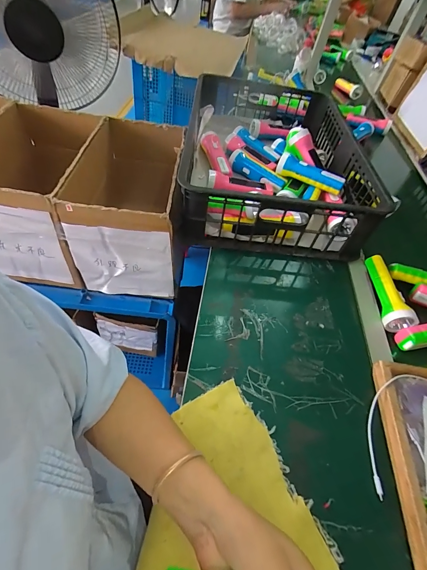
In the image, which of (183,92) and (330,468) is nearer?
(330,468)

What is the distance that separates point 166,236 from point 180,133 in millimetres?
333

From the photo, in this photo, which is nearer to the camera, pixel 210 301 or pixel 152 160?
pixel 210 301

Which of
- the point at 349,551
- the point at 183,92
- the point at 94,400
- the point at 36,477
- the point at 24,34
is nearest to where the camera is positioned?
the point at 36,477

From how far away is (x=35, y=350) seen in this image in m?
0.20

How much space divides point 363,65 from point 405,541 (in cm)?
233.6

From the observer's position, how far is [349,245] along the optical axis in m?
0.57

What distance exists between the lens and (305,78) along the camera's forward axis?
3.829ft

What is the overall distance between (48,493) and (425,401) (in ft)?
1.51

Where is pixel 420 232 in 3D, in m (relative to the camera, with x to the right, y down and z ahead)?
(0.650, -0.165, 0.888)

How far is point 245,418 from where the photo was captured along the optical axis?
391 mm

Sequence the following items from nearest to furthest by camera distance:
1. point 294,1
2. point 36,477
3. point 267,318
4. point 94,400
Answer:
point 36,477 < point 94,400 < point 267,318 < point 294,1

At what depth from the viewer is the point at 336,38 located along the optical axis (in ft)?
6.30

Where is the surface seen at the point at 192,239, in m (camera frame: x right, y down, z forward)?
(-0.045, -0.095, 0.596)

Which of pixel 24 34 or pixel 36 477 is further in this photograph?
pixel 24 34

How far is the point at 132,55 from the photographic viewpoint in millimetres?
1148

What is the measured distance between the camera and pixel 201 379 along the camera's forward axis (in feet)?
1.38

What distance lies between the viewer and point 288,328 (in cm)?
49.3

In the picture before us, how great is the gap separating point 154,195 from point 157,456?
0.73m

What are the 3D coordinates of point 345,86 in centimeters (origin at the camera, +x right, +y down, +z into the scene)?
(60.5, -91.0, 129.6)

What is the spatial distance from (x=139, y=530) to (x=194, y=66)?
55.54 inches

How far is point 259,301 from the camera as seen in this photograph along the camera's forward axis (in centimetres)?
52.3

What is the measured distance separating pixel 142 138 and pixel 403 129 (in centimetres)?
95.5
